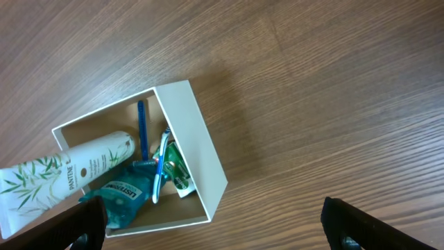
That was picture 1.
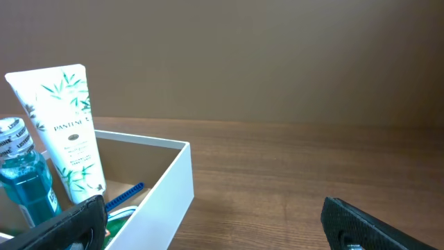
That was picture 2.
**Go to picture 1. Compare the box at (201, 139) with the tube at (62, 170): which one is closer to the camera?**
The tube

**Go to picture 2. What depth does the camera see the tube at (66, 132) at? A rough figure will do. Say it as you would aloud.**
Twenty-eight centimetres

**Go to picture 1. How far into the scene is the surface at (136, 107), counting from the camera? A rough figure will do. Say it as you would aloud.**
Thirty-nine centimetres

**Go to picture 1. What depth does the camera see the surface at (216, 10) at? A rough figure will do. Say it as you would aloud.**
Thirty-two centimetres

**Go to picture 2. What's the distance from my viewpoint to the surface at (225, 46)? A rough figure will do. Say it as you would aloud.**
Fifty-four centimetres

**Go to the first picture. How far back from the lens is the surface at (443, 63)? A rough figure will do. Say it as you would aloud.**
Twenty-seven centimetres

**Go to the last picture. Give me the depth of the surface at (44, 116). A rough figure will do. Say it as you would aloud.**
Twenty-six centimetres

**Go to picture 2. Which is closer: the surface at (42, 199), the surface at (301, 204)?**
The surface at (42, 199)

